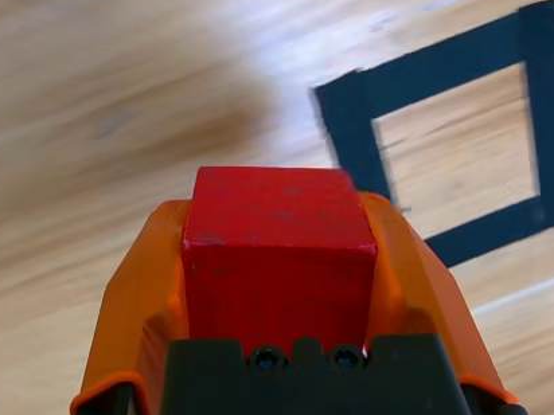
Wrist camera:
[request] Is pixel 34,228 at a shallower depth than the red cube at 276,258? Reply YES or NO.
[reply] NO
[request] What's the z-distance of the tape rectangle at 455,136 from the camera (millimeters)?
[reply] 222 millimeters
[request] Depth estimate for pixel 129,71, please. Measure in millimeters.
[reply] 187 millimeters
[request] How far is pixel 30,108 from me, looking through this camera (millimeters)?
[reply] 185 millimeters
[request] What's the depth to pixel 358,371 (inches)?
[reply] 3.1 inches
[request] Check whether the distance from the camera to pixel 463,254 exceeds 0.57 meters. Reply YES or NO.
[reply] NO
